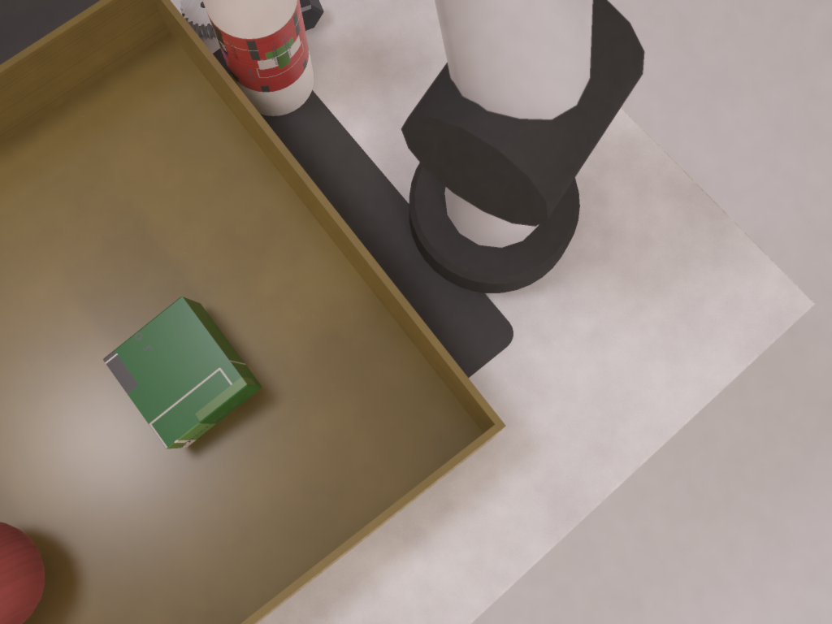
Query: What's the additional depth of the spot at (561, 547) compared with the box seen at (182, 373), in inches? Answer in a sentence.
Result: Taking the box seen at (182, 373) as the reference, the spot at (561, 547) is farther away by 26.6 inches.
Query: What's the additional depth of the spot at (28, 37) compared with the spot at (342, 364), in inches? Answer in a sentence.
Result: Taking the spot at (342, 364) as the reference, the spot at (28, 37) is farther away by 18.2 inches.
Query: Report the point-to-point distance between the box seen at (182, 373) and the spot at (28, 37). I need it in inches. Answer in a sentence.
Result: The vector from the box seen at (182, 373) to the spot at (28, 37) has a length of 27.6 inches.
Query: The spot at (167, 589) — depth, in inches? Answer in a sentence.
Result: The camera sees the spot at (167, 589) at a depth of 24.9 inches.
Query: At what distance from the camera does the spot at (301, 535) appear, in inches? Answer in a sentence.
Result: Relative to the camera, the spot at (301, 535) sits at a depth of 25.3 inches.
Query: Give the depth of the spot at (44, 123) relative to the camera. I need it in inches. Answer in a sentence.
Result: By my estimate, the spot at (44, 123) is 27.8 inches from the camera.
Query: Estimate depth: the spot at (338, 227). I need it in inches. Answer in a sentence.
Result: In this image, the depth of the spot at (338, 227) is roughly 24.5 inches.
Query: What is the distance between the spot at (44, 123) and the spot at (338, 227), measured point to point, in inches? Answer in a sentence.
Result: The vector from the spot at (44, 123) to the spot at (338, 227) has a length of 10.1 inches.
